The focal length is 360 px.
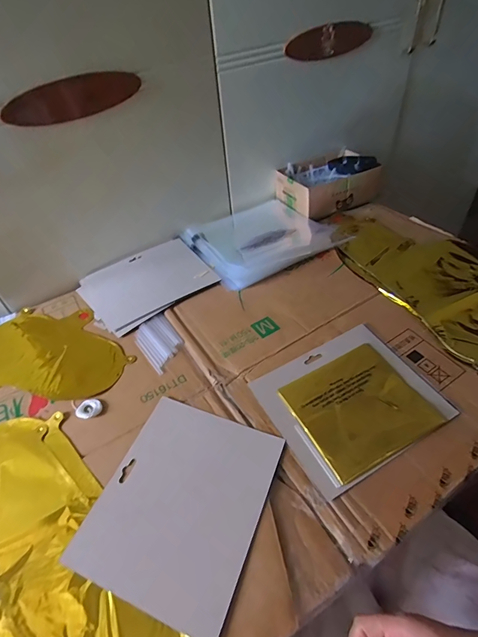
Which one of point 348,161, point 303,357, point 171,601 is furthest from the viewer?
point 348,161

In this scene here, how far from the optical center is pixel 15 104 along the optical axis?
1.546 ft

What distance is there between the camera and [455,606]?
409 mm

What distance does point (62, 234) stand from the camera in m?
0.72

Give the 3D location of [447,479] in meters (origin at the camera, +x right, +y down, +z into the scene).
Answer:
(0.224, 0.173, 0.389)

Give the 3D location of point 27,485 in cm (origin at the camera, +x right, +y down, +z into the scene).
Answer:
(-23.4, 18.4, 40.0)

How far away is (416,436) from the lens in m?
0.42

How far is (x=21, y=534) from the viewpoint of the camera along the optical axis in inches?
14.37

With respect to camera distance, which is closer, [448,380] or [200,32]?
[448,380]

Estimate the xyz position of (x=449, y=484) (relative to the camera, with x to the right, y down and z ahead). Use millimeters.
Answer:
(225, 177, 386)

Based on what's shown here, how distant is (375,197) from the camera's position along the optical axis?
0.83 m

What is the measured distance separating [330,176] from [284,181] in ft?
0.37

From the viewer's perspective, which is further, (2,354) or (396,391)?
(2,354)

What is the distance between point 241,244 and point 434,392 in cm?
51.6

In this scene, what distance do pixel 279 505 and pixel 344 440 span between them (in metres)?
0.10

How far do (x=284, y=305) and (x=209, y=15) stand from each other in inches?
17.84

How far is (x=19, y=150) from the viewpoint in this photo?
62.5cm

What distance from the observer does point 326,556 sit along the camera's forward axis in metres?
0.35

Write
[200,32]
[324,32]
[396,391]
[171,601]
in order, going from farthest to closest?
1. [324,32]
2. [200,32]
3. [396,391]
4. [171,601]

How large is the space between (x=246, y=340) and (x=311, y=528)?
25.4 centimetres

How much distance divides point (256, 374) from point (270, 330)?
0.08m

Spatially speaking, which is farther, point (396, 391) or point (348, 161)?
point (348, 161)

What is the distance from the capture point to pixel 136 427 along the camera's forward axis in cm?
44.8
